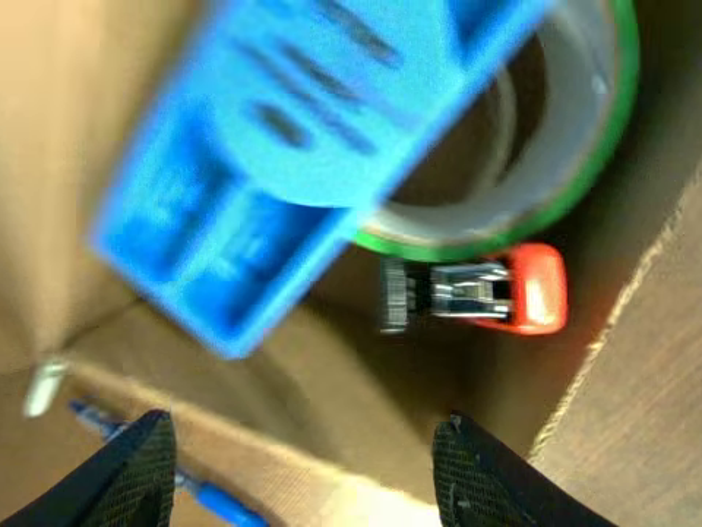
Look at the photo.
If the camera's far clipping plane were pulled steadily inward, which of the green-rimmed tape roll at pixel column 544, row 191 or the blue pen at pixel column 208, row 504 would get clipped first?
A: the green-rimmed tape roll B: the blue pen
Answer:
B: the blue pen
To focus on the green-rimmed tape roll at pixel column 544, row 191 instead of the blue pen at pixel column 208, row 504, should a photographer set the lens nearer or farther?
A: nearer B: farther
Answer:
A: nearer
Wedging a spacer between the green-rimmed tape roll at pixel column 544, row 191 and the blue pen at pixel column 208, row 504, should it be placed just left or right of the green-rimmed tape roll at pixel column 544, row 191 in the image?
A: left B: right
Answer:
A: left
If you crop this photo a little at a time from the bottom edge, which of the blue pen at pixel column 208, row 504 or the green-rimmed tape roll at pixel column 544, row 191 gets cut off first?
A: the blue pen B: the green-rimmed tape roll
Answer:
A: the blue pen
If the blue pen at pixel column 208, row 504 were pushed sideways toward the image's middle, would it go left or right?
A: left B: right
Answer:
B: right
